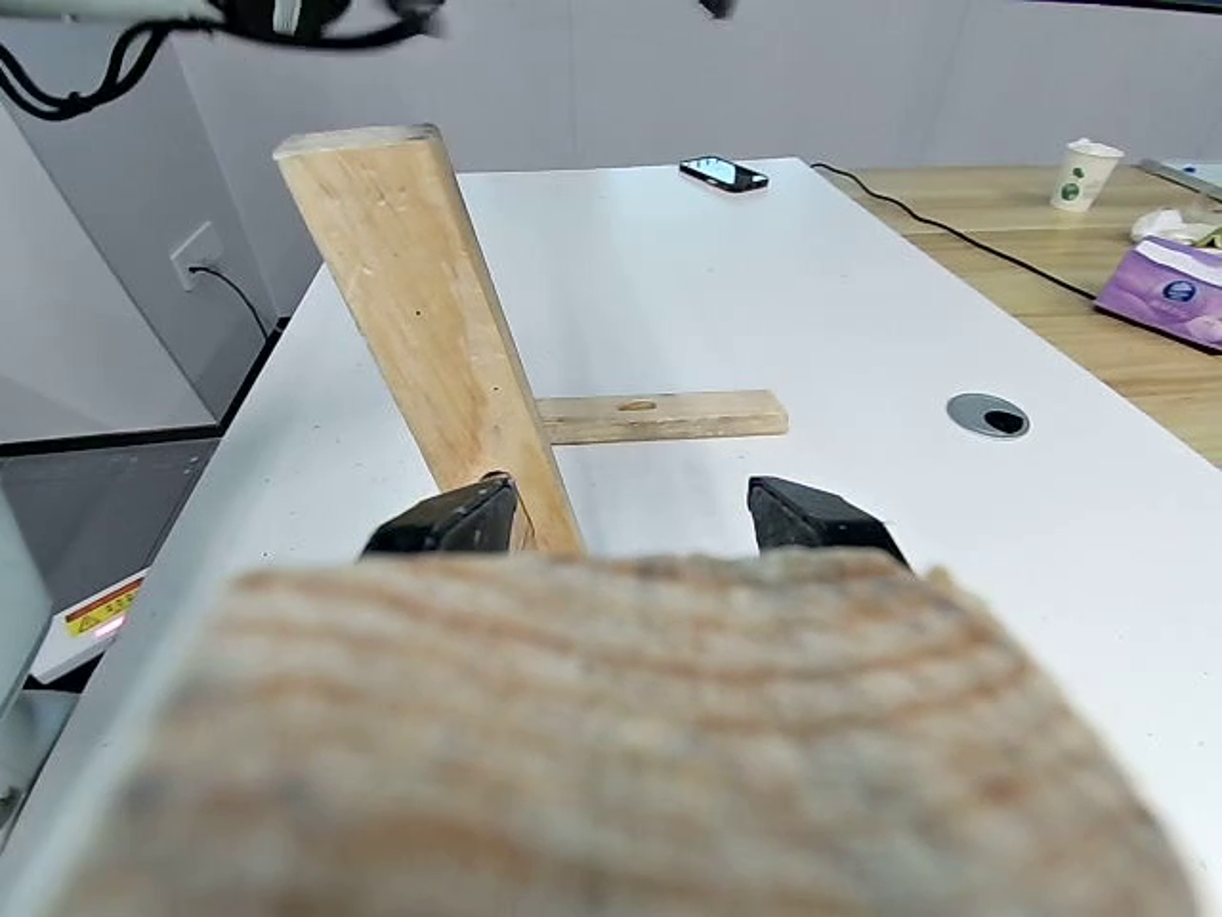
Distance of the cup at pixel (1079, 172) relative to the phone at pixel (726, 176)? 0.535 m
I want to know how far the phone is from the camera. 0.916 m
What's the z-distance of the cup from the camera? 0.877 m
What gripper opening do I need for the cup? 0.065 m
